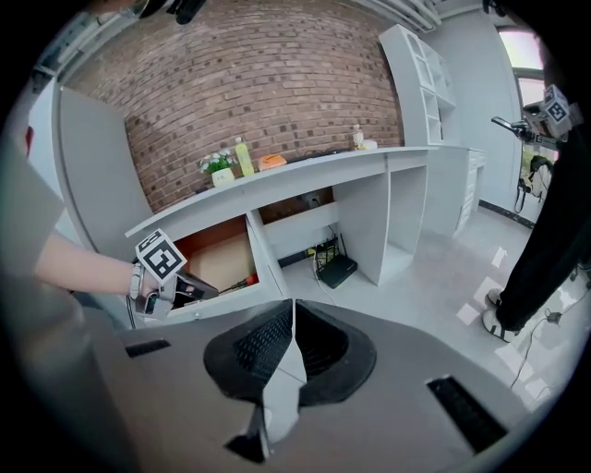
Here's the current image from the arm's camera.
Query: What's the depth to the drawer seen at column 217, row 259 in cm?
Result: 45.4 centimetres
Query: What's the depth to point column 266, row 256 in cm?
Result: 45.3 centimetres
Query: What's the depth to point column 343, row 278 in cm?
Result: 86.2 centimetres
Query: What's the depth to point column 333, row 149 in cm?
Result: 91.0 centimetres
Query: What's the depth to point column 398, row 144 in cm?
Result: 103.7 centimetres
Query: What's the depth to point column 357, row 144 in cm?
Result: 85.5 centimetres
